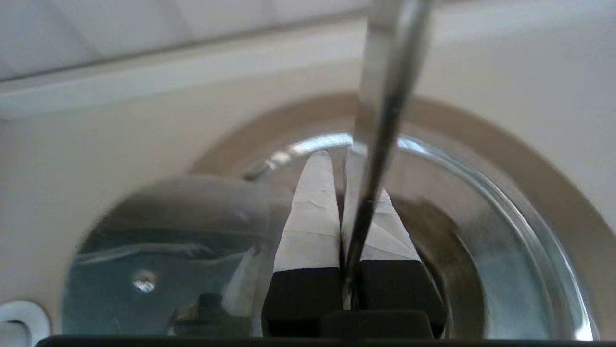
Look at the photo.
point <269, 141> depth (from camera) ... 247 millimeters
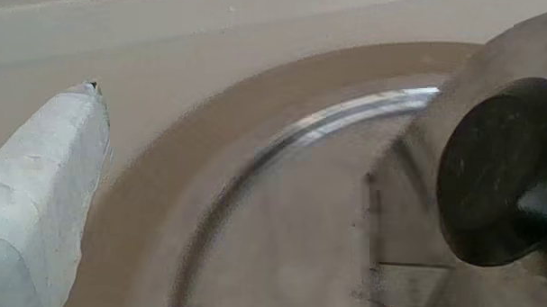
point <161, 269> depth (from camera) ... 179 millimeters
